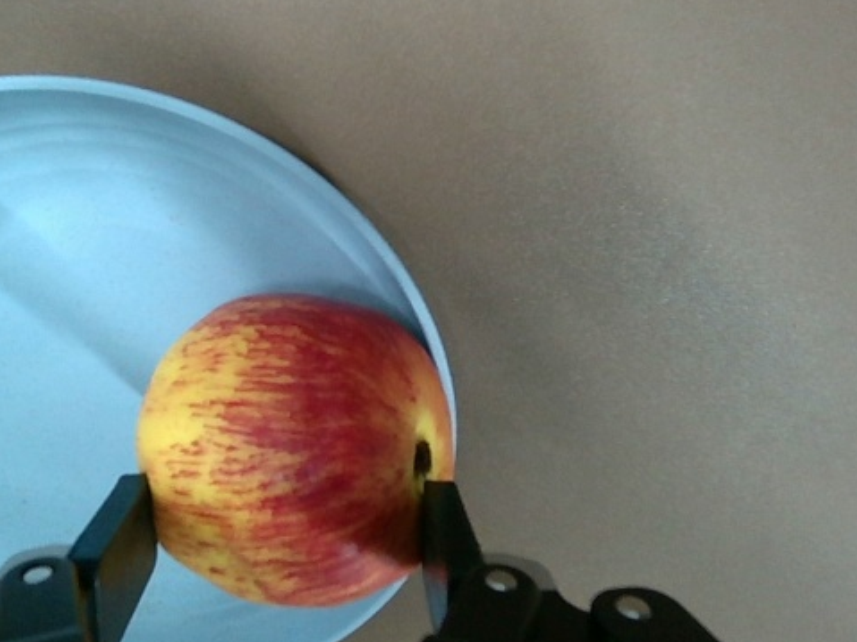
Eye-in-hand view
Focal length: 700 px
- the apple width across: 7.1cm
